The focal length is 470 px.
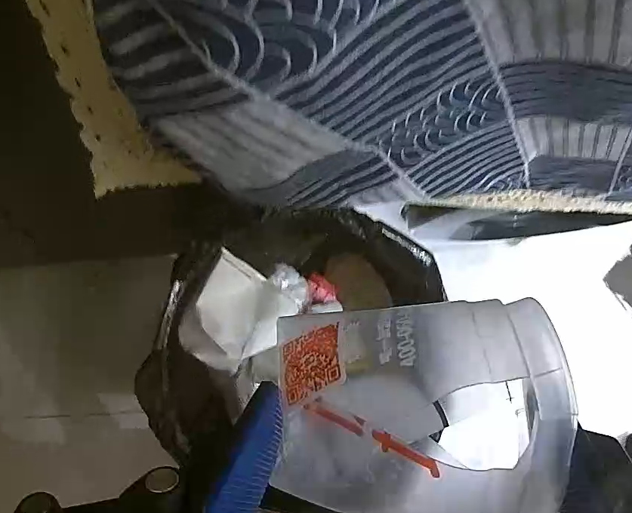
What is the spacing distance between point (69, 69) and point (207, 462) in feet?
0.547

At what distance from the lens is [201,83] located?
13.4 cm

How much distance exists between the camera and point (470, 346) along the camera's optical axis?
0.294ft

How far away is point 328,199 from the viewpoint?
0.291m

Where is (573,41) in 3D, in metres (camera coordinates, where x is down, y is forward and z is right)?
(-0.087, 0.148, 0.096)

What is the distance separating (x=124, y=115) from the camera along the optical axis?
21.8cm

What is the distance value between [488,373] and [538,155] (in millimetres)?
270

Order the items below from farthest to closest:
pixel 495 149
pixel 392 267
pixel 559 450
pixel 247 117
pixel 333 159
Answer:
pixel 392 267 → pixel 495 149 → pixel 333 159 → pixel 247 117 → pixel 559 450

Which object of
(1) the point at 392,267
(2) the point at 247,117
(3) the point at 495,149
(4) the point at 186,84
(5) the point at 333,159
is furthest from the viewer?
(1) the point at 392,267

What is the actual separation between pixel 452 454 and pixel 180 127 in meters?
0.148

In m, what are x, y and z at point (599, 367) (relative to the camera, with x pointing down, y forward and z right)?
(0.308, 1.090, 0.771)

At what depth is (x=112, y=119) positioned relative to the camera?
0.221m

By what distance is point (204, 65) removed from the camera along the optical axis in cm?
12.5

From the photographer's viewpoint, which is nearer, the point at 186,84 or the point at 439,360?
the point at 439,360

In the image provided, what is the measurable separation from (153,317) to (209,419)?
1.666 feet

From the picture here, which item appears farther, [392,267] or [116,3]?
[392,267]

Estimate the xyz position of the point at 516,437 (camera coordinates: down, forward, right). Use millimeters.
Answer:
(34, 77, 37)

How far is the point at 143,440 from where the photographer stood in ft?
2.571

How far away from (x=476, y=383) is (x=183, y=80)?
0.117 m

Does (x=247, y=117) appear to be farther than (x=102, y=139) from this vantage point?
No

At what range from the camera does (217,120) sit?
0.162 m

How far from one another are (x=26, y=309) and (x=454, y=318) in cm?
87.3

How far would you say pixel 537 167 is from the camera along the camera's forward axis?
1.079 ft
